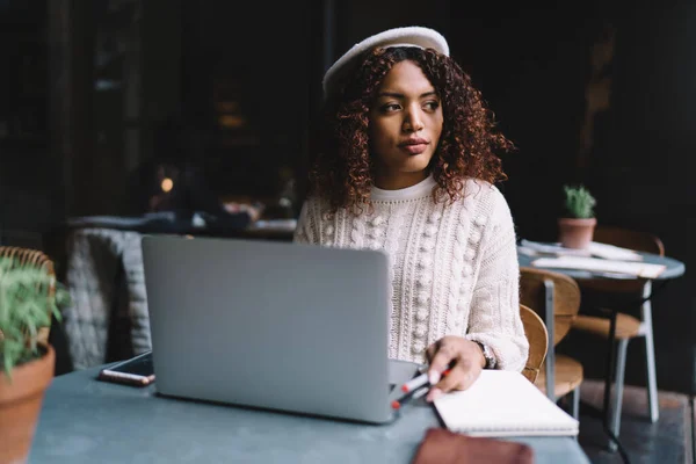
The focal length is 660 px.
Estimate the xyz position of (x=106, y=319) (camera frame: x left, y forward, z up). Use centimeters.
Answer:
(105, 285, -38)

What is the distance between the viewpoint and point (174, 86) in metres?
3.83

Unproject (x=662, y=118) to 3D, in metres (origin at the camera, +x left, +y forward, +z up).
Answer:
(-1.67, 3.48, 0.60)

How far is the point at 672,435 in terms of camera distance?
2.98 m

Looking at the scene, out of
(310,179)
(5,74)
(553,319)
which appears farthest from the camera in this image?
(5,74)

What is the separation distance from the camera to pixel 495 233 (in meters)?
1.44

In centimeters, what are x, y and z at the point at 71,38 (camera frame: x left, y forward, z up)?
(167, 397, 117)

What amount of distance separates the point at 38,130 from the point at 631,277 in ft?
11.5

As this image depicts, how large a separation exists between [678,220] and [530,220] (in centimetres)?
76

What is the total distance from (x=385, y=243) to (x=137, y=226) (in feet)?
7.66

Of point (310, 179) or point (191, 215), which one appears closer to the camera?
point (310, 179)

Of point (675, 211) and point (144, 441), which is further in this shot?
point (675, 211)

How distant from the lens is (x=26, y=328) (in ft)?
2.37

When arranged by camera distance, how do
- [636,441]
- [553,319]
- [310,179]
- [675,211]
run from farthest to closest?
[675,211]
[636,441]
[553,319]
[310,179]

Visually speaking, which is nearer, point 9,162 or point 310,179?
point 310,179

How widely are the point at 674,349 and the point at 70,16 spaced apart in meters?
3.96

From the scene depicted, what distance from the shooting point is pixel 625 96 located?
139 inches

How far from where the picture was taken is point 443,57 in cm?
149

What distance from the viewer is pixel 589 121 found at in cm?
361

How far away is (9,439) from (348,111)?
1.06 m

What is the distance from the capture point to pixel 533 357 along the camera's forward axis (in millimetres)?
1558

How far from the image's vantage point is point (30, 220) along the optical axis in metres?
4.18

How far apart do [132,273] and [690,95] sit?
292 centimetres
